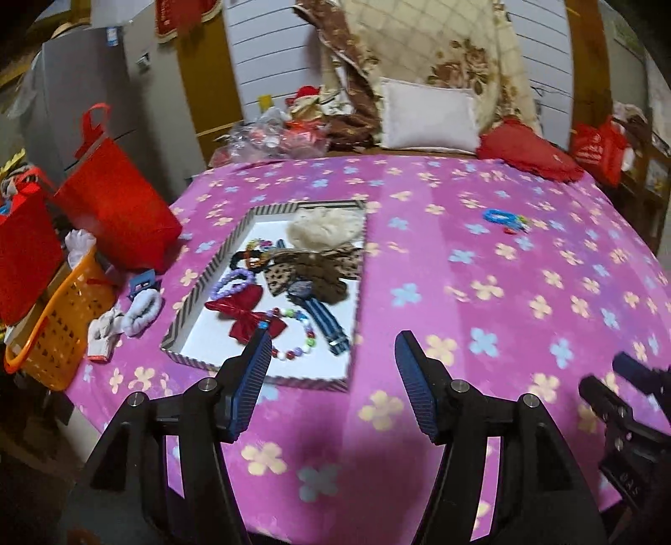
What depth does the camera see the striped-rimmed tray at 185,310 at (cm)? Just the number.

30.7

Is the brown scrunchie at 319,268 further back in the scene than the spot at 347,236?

No

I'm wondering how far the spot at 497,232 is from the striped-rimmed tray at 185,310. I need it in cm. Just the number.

52.1

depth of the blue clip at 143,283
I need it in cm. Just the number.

38.3

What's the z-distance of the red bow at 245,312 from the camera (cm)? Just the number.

30.5

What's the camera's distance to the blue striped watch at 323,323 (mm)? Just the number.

276

